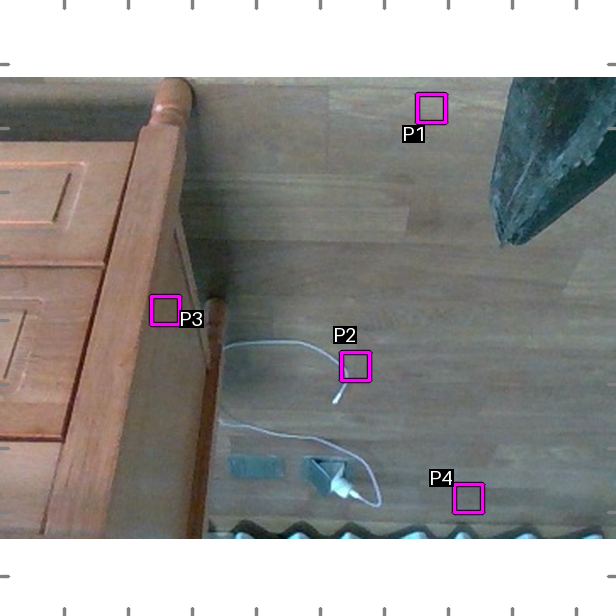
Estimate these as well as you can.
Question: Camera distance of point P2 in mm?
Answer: About 1106 mm

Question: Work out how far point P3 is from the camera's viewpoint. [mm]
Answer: About 578 mm

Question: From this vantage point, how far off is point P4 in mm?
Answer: About 1541 mm

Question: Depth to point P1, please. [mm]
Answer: About 721 mm

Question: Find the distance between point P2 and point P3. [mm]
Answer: About 572 mm

